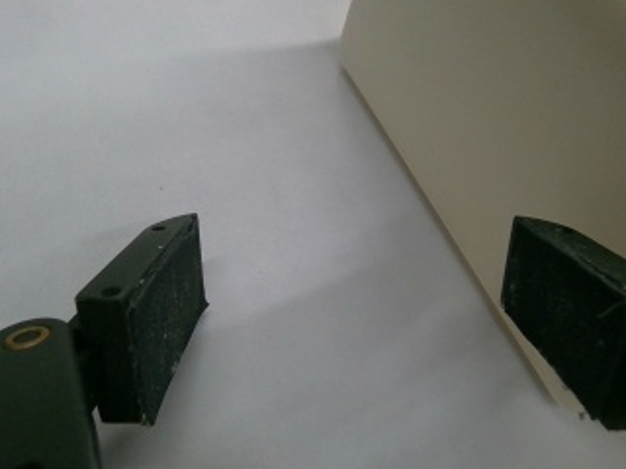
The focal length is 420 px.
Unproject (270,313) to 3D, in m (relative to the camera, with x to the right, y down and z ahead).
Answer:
(-0.012, 0.023, 0.124)

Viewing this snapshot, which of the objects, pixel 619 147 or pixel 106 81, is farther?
pixel 106 81

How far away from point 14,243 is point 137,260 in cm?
6.4

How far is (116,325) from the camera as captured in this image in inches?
2.45

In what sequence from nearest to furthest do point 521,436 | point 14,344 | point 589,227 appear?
point 14,344, point 589,227, point 521,436

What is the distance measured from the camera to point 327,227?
144 mm

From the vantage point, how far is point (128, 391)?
65mm

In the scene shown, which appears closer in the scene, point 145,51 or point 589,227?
point 589,227

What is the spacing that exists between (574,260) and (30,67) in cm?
16.9

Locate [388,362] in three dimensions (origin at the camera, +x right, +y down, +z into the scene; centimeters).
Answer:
(2.2, 3.8, 12.7)

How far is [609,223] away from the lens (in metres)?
0.088

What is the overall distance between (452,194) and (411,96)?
38 mm

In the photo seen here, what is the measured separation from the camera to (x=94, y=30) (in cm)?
15.8

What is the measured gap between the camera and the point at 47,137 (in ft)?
0.429

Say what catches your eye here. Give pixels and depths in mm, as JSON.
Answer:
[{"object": "tray wall", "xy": [523, 127], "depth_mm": 117}]

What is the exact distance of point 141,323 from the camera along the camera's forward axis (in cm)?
6.6

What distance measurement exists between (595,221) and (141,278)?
9.1 cm

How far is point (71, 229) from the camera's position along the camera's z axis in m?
0.119
